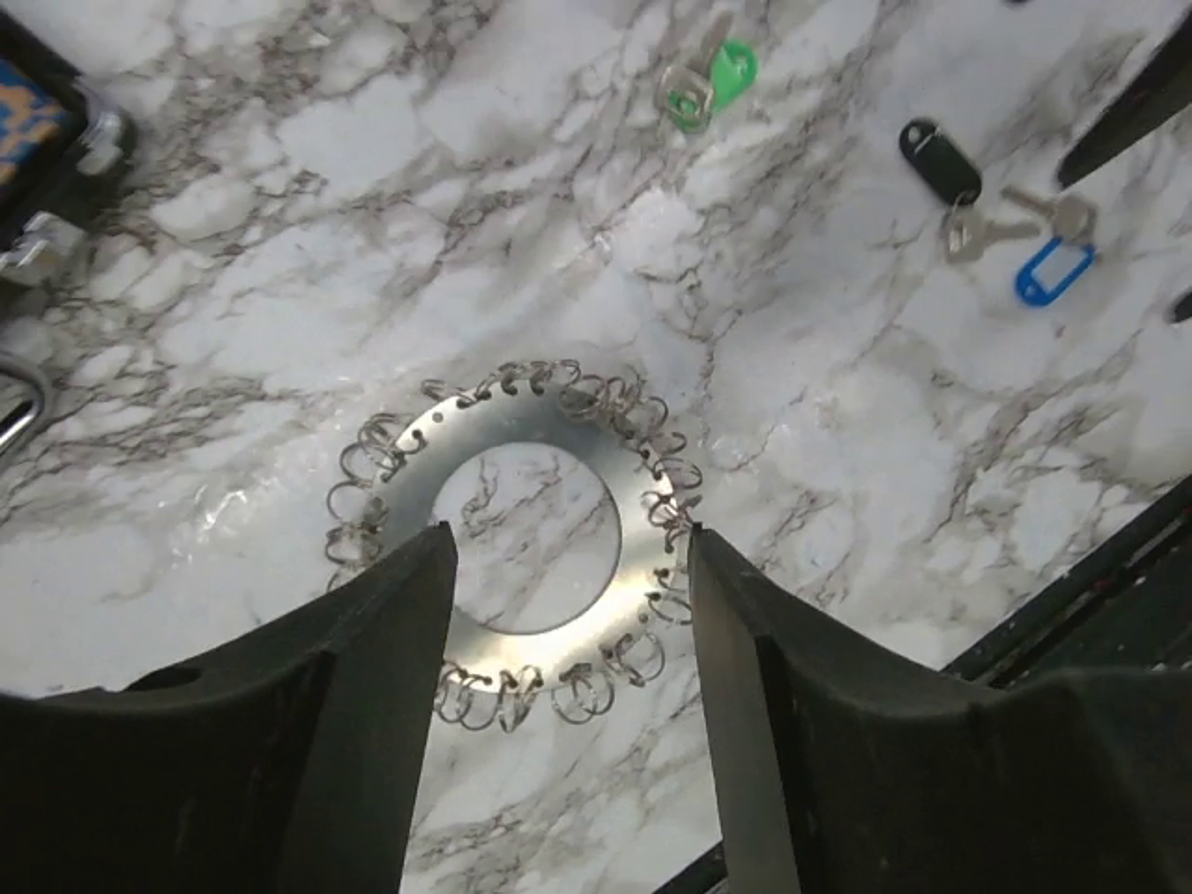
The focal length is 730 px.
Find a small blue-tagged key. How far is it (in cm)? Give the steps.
Position in the image: (1062, 261)
Opposite edges: (1022, 300), (1078, 245)
Apparent span = sqrt((1078 - 1022)**2 + (300 - 245)**2) = 78 px
Real span ~ 4.1 cm
Depth = focal length * real span / apparent span = 730 * 4.1 / 78 = 38.4 cm
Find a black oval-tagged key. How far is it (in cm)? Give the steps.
Position in the image: (954, 177)
Opposite edges: (905, 125), (974, 201)
Apparent span = sqrt((974 - 905)**2 + (201 - 125)**2) = 103 px
Real span ~ 4.9 cm
Depth = focal length * real span / apparent span = 730 * 4.9 / 103 = 34.7 cm
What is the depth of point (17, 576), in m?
0.293
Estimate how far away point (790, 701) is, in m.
0.072
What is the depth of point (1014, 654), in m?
0.374
